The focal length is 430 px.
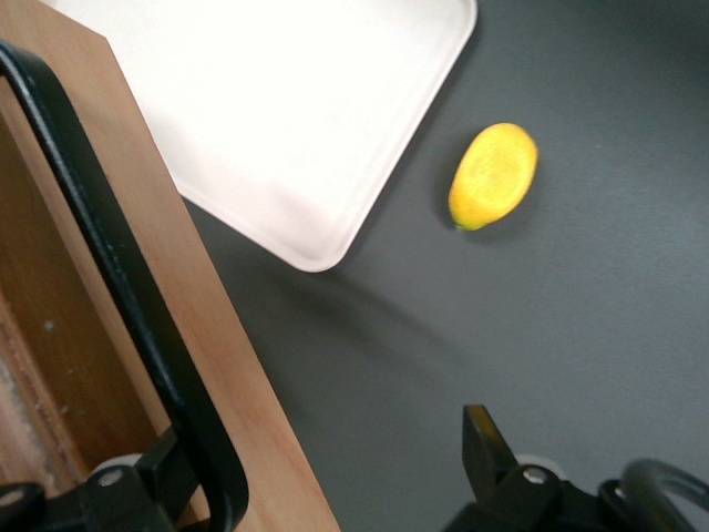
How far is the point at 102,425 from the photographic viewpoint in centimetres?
13.2

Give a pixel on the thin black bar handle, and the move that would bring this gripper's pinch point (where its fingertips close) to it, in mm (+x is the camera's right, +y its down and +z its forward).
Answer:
(123, 287), offset (-50, -48, -47)

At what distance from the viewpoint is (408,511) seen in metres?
0.405

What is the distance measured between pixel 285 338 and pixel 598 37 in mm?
363

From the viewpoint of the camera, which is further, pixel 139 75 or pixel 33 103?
pixel 139 75

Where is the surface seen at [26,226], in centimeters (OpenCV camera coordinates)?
(-10.8, -1.3, 13.6)

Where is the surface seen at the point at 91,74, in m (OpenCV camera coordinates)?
(-0.115, -0.082, 0.181)

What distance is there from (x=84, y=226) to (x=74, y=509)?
0.213ft

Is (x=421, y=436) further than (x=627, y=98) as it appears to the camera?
Yes

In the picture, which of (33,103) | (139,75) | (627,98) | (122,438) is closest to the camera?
(33,103)

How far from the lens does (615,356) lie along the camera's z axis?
35.1 centimetres

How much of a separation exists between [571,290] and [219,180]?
0.324 m

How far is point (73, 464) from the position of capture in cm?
12.0

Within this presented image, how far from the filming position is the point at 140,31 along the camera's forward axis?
39.3 cm

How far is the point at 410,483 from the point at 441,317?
0.538 feet

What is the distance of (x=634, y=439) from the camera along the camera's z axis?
35.7 centimetres

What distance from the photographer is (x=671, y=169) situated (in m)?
0.327

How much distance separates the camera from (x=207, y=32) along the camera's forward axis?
15.03 inches
